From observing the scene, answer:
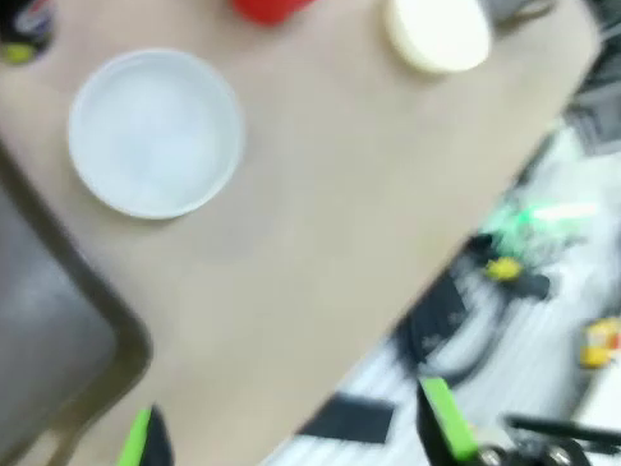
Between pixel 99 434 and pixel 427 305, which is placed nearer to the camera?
pixel 99 434

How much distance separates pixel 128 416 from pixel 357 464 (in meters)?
0.367

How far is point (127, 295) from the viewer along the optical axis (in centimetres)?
31.1

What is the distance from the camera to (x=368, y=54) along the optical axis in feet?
1.403

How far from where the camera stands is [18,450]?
10.09 inches

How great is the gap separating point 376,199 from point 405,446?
38.7 centimetres

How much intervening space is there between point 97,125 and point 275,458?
0.418 meters

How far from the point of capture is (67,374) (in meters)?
0.282

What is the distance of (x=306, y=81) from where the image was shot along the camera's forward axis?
0.393m

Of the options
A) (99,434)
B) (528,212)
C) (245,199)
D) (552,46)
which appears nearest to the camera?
(99,434)

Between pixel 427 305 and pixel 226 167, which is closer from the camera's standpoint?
pixel 226 167

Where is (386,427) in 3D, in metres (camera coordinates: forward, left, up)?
(0.569, -0.103, -0.254)

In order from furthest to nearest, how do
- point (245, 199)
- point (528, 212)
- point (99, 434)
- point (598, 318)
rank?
point (598, 318) → point (528, 212) → point (245, 199) → point (99, 434)

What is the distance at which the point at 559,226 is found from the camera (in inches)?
28.87

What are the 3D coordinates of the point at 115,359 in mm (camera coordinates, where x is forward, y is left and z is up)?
(301, 137, -91)

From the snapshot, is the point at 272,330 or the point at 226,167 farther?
the point at 272,330

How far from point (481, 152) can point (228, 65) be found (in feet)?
0.974

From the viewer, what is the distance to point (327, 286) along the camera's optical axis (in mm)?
390

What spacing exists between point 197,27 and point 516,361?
706mm

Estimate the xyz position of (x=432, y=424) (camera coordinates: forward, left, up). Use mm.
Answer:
(114, -33, -51)

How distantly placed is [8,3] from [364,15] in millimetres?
333

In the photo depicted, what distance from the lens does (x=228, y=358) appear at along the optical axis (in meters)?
0.345

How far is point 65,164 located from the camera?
29.5 cm
